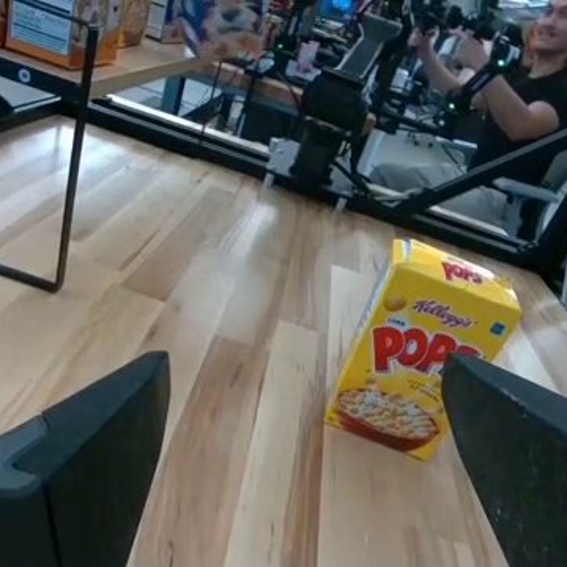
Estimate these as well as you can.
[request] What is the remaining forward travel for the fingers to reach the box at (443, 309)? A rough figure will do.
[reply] 167mm
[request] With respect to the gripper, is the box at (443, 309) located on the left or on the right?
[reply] right
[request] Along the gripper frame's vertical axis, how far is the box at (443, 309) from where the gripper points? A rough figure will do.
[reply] 52mm down
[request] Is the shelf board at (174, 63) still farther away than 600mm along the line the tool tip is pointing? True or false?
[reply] false
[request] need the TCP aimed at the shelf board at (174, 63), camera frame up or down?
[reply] up
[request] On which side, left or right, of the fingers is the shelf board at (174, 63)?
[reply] left
